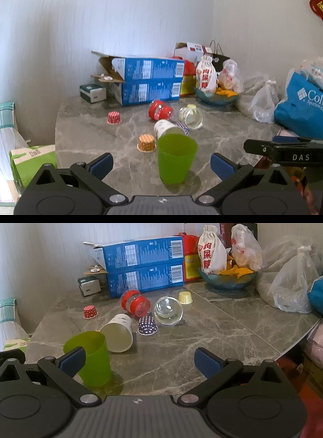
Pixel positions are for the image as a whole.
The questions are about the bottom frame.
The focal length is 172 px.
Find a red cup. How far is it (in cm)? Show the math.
Location: (135, 304)
Edge pixels: (122, 294), (148, 311)
Apparent size = √((148 − 122)² + (311 − 294)²) = 31 px
Real size ≈ 8.9 cm
Depth = focal length × real size / apparent size = 172 × 8.9 / 31 = 49.4 cm
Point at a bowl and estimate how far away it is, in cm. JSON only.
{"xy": [227, 279], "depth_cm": 51.4}
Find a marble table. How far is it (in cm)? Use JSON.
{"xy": [211, 334], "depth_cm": 36.7}
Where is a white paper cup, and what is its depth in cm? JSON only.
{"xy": [119, 335], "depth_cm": 34.8}
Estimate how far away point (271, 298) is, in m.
0.404
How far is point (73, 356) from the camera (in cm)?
10.7
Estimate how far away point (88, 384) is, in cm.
27.9
